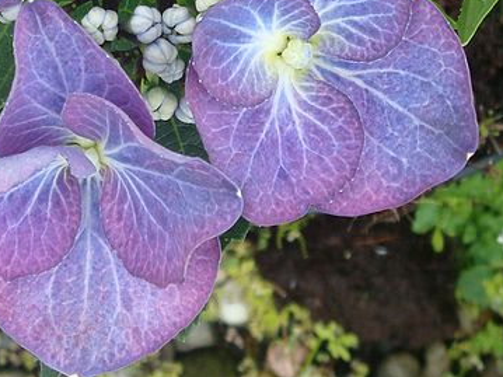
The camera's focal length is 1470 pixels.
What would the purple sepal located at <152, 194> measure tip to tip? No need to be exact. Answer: Roughly 0.03 m.
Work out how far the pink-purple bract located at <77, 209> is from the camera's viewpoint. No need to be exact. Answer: The depth is 0.22 m.
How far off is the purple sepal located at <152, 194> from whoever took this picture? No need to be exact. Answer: Roughly 0.21 m from the viewpoint.
